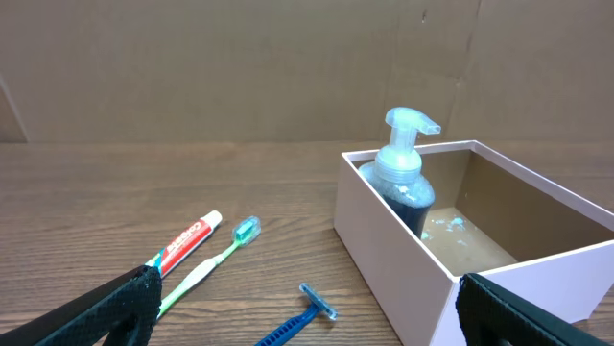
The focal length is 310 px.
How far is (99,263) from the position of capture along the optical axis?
32.1cm

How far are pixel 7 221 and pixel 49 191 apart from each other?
0.068 meters

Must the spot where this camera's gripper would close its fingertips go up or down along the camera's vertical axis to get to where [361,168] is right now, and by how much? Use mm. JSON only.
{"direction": "up", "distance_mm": 39}

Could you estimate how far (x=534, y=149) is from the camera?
0.636 meters

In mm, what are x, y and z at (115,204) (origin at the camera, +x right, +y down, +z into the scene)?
(-258, 40, 414)

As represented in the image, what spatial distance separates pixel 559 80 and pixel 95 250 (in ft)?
2.737

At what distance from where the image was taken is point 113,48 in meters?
0.505

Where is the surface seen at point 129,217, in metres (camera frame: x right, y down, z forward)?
(-0.226, 0.055, 0.390)

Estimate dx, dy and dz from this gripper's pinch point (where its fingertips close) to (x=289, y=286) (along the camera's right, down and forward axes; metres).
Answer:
(-0.018, 0.077, 0.212)

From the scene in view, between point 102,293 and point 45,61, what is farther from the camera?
point 45,61

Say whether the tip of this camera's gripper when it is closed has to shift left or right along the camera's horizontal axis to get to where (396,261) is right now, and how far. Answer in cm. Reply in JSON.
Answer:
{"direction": "right", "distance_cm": 7.3}

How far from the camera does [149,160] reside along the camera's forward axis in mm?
529

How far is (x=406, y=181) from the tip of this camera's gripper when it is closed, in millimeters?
206

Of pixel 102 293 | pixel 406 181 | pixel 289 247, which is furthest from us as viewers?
pixel 289 247

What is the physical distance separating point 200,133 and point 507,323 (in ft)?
1.944

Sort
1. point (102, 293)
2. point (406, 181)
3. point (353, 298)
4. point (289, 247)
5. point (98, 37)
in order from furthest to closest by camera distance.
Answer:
point (98, 37)
point (289, 247)
point (353, 298)
point (406, 181)
point (102, 293)

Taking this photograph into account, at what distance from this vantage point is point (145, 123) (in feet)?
1.885

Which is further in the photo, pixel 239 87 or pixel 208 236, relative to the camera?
pixel 239 87

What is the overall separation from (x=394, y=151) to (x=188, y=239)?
232 mm

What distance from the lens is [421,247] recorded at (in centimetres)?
21.6

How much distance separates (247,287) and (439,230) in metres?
0.247

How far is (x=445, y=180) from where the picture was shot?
399 millimetres

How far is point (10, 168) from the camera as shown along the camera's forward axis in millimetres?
486

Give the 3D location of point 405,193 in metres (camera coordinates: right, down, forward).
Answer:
(0.087, 0.017, 0.279)

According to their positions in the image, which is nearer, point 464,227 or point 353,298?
point 353,298

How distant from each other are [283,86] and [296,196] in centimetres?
22.4

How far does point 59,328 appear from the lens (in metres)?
0.059
